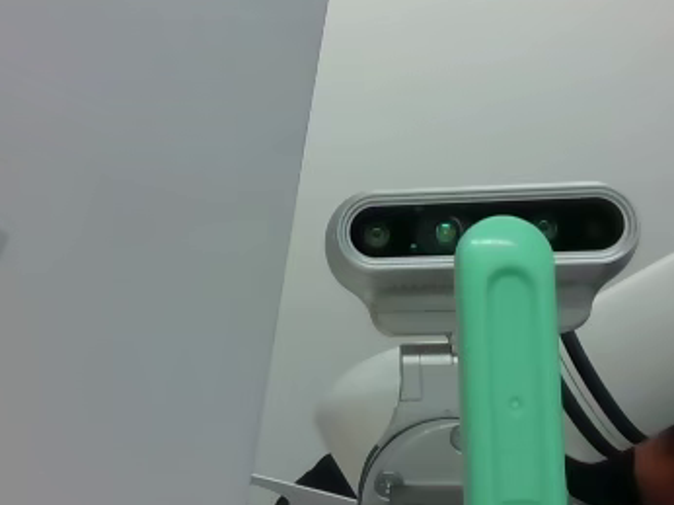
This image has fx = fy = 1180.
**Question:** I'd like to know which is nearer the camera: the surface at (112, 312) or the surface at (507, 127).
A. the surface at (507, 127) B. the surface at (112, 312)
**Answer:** B. the surface at (112, 312)

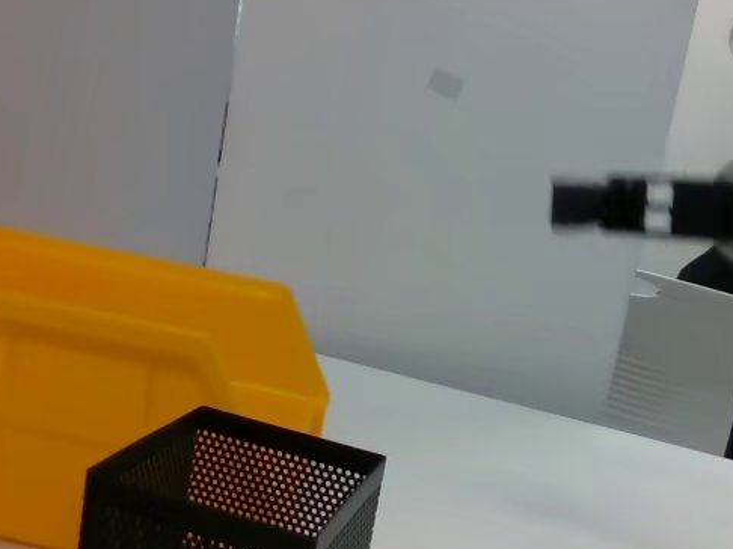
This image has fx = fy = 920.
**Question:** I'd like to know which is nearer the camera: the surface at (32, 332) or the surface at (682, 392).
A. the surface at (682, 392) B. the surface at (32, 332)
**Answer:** B. the surface at (32, 332)

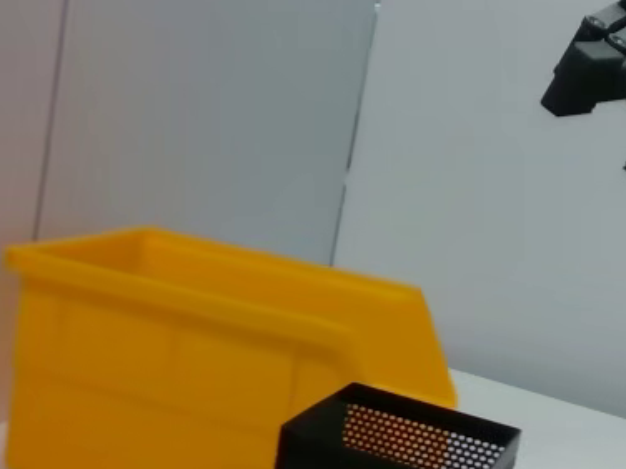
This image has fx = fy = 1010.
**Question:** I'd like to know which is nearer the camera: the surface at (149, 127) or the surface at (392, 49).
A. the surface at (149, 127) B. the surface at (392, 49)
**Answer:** A. the surface at (149, 127)

